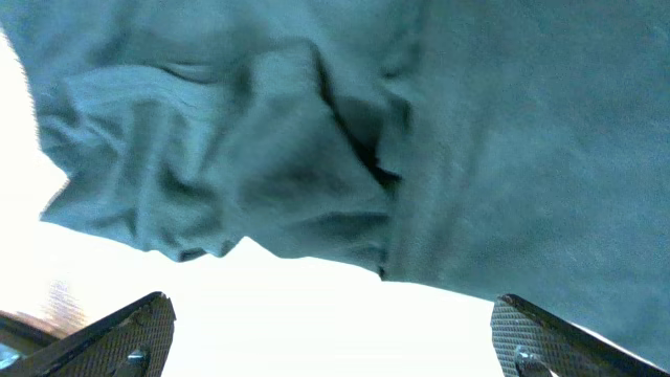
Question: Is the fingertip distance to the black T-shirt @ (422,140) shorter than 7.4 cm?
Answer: no

